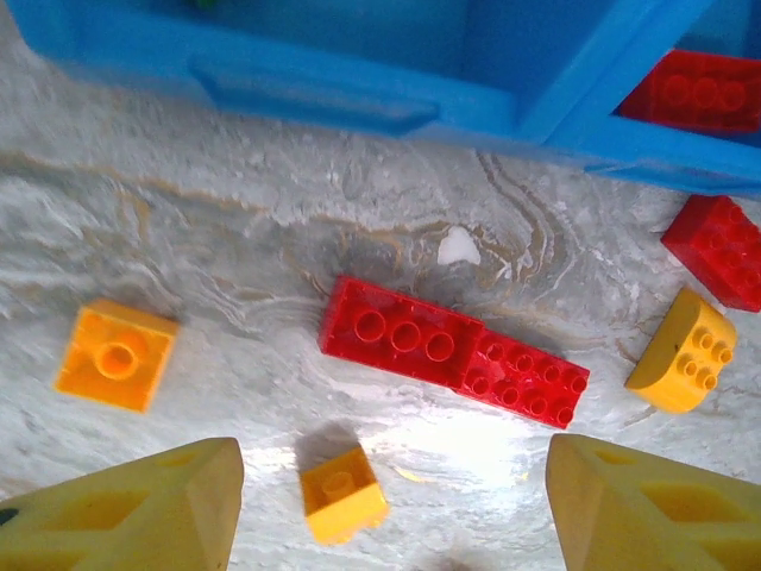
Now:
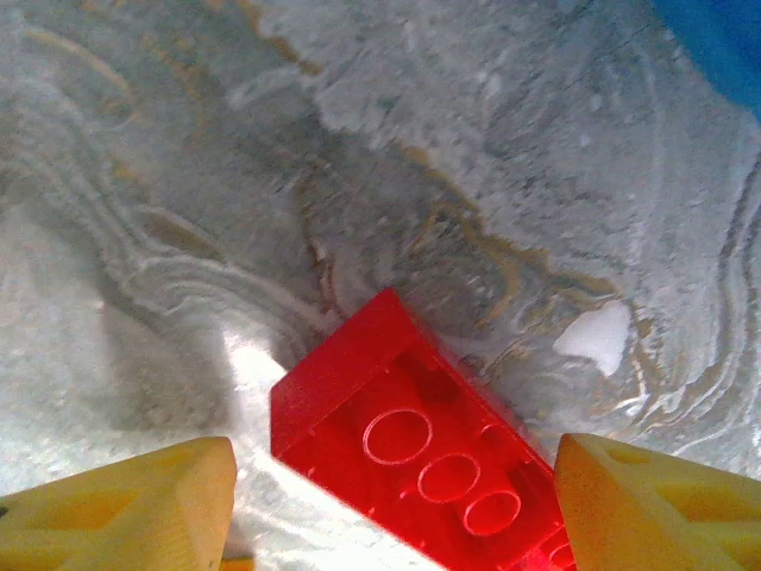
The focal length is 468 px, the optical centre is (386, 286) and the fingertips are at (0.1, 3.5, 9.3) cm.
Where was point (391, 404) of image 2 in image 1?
[360, 312]
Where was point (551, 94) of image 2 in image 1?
[360, 166]
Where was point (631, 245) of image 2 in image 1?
[440, 200]
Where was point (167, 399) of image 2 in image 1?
[278, 370]
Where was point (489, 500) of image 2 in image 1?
[434, 341]
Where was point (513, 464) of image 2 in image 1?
[439, 320]
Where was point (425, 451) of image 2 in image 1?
[386, 328]
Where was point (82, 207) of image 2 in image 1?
[212, 301]
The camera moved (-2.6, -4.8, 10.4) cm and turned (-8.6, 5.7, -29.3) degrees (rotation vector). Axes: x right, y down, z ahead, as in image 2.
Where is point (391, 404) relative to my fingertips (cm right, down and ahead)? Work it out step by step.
Match in image 1: (360, 312)
Lens distortion: small
Corrected for the turn = (360, 312) rotated by (8.6, -5.7, 29.3) degrees = (323, 216)
Parallax in y = 216 - 404 = -188 px
Pixels from centre = 216 - 286 = -70 px
Depth = (focal length × move down - pixels from centre × move ahead) / parallax = (468 × (-4.8) - (-70) × 10.4) / (-188) = (-2246.4 - (-728)) / (-188) = -1518.4 / (-188) = 8.1 cm
Right of the camera = (x - centre x) × depth / focal length = (391 - 386) × 8.1 / 468 = 0.1 cm
Down from the camera = (y - centre y) × depth / focal length = (404 - 286) × 8.1 / 468 = 2.0 cm
From the fingertips = (right, down, depth) - fingertips = (0.1, 2.0, 8.1) - (0.1, 3.5, 9.3) = (0.0, -1.5, -1.2) cm
Between the fingers? no
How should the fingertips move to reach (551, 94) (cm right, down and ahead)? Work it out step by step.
Match in image 1: (360, 166)
Lens distortion: small
Corrected for the turn = (360, 166) rotated by (8.6, -5.7, 29.3) degrees = (396, 81)
Parallax in x = 396 - 551 = -155 px
Pixels from centre = 396 - 386 = 10 px
Depth = (focal length × move right - pixels from centre × move ahead) / parallax = (468 × (-2.6) - 10 × 10.4) / (-155) = (-1216.8 - 104) / (-155) = -1320.8 / (-155) = 8.5 cm
Right of the camera = (x - centre x) × depth / focal length = (551 - 386) × 8.5 / 468 = 3.0 cm
Down from the camera = (y - centre y) × depth / focal length = (94 - 286) × 8.5 / 468 = -3.5 cm
From the fingertips = (right, down, depth) - fingertips = (3.0, -3.5, 8.5) - (0.1, 3.5, 9.3) = (2.9, -7.0, -0.8) cm
Between the fingers? no
